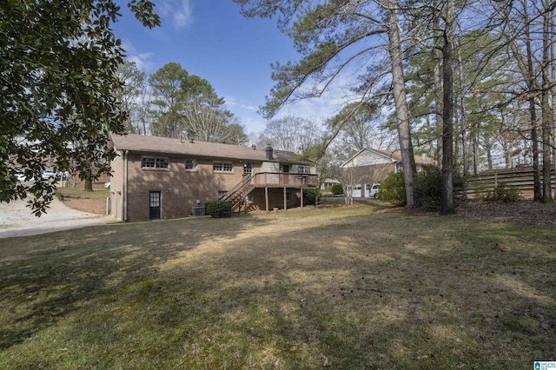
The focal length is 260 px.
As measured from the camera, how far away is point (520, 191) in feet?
44.2

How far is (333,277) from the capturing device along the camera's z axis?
454 cm

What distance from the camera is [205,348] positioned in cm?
265

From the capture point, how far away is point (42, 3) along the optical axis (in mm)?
3178

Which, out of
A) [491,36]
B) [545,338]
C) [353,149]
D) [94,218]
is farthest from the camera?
[353,149]

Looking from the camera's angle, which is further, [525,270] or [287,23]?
[287,23]

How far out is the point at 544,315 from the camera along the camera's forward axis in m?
2.88

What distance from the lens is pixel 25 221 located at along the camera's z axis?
1747cm

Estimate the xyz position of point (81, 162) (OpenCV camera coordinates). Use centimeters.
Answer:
(-343, -39, 454)

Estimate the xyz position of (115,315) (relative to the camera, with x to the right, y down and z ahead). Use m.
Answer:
(-2.18, 1.76, 3.50)

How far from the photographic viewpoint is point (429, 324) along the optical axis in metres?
2.86

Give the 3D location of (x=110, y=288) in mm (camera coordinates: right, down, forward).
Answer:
(-2926, 1816, 4551)

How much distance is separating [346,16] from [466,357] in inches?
386

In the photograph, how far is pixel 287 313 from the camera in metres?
3.30

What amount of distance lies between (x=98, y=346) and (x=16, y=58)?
3182 mm

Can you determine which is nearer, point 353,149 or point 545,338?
point 545,338

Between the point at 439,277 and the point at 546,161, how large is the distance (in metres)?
10.5

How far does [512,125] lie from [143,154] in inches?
753

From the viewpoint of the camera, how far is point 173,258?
256 inches

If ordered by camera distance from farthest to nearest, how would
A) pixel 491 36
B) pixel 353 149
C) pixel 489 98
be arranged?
pixel 353 149, pixel 489 98, pixel 491 36

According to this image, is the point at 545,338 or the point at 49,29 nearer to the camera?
the point at 545,338

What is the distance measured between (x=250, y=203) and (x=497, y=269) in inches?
720

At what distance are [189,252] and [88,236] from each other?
6674 millimetres
